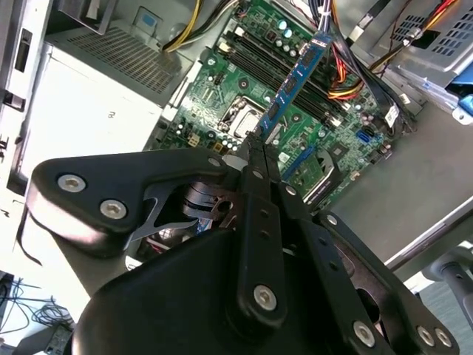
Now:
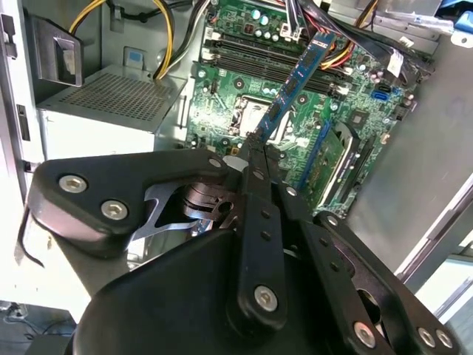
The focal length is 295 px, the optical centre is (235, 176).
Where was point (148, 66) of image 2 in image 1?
[158, 34]
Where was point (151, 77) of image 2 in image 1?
[161, 47]
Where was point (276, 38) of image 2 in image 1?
[293, 53]
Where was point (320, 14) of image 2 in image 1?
[344, 48]
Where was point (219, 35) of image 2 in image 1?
[242, 31]
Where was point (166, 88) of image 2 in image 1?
[174, 64]
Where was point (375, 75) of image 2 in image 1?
[366, 117]
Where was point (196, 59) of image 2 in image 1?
[210, 46]
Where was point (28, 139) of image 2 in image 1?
[21, 70]
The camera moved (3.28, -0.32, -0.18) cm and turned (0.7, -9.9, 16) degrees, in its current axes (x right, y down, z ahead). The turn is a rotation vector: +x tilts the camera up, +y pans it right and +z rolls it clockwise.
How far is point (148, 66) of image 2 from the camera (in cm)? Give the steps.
Same point in image 1: (158, 34)
Lens distortion: small
Without the rotation = (158, 34) rotated by (-0.7, 9.9, -16) degrees = (177, 62)
Shift in x = 177 − 148 = 29 px
Pixels from centre = 177 − 235 = -58 px
Depth = (focal length × move right − pixels from centre × move ahead) / shift = (295 × 3.28 − (-58) × (-0.18)) / 29 = (967.6 − 10.44) / 29 = 957.16 / 29 = 33.0 cm
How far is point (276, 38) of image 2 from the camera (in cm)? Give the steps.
Same point in image 1: (293, 53)
Lens distortion: small
Without the rotation = (293, 53) rotated by (-0.7, 9.9, -16) degrees = (309, 34)
Shift in x = 309 − 276 = 33 px
Pixels from centre = 309 − 235 = 74 px
Depth = (focal length × move right − pixels from centre × move ahead) / shift = (295 × 3.28 − 74 × (-0.18)) / 33 = (967.6 − (-13.32)) / 33 = 980.92 / 33 = 29.7 cm
